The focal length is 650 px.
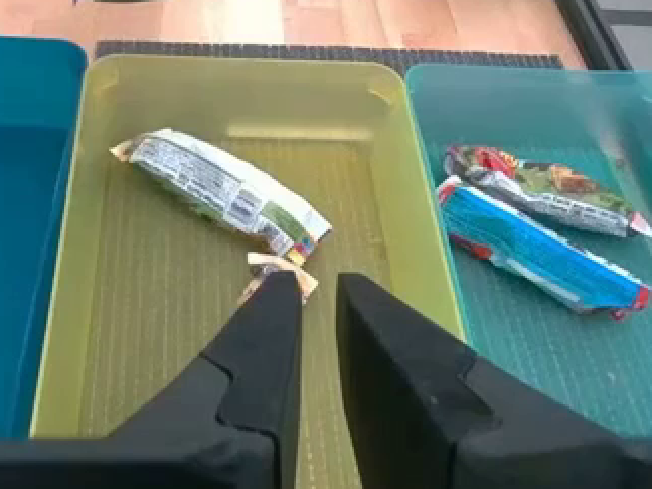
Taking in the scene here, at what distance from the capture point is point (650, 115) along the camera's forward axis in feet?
1.496

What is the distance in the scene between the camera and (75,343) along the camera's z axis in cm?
31.9

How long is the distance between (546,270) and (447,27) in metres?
0.240

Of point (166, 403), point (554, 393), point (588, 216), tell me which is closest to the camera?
point (166, 403)

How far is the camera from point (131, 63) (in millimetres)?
382

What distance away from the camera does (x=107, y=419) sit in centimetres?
32.5

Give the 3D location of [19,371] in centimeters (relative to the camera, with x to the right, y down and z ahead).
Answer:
(-15.8, 6.5, 32.6)

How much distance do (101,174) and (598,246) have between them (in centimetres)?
31.5

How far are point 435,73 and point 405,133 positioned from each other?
0.181 feet

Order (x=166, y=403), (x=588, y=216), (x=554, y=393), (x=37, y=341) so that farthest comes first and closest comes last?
(x=588, y=216) > (x=554, y=393) > (x=37, y=341) > (x=166, y=403)

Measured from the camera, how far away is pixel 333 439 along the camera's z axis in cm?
34.4

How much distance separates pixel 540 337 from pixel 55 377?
0.877 feet

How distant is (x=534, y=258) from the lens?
15.52 inches

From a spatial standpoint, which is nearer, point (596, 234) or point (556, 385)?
point (556, 385)

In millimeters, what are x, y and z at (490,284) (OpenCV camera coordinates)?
(98, 24, 409)

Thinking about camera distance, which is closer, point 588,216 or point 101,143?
point 101,143

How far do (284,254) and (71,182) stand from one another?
0.125 meters

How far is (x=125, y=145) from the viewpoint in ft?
1.307

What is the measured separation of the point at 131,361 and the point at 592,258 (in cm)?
26.3

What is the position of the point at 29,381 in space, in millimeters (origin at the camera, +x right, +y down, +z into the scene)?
(-153, 70, 328)

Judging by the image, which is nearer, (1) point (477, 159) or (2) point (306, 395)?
(2) point (306, 395)

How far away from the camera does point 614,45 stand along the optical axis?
0.527 metres

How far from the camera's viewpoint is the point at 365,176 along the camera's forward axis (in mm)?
436
